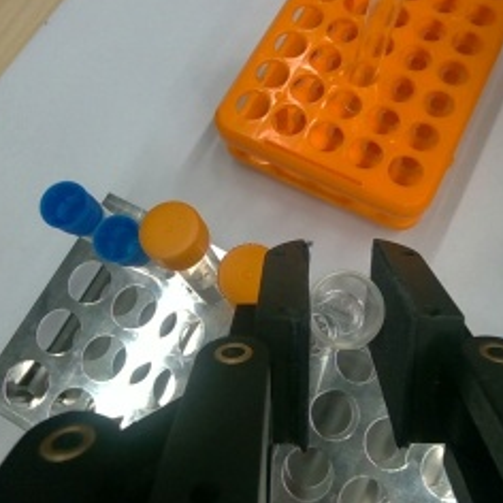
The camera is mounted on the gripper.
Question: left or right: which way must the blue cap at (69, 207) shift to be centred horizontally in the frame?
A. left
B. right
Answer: B

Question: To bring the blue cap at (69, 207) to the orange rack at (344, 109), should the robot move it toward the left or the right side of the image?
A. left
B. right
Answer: B

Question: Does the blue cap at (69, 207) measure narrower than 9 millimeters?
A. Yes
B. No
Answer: B

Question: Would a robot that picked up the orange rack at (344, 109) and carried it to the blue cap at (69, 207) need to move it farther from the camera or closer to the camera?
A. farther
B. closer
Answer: B

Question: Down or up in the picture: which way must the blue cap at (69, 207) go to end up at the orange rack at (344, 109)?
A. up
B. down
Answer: A

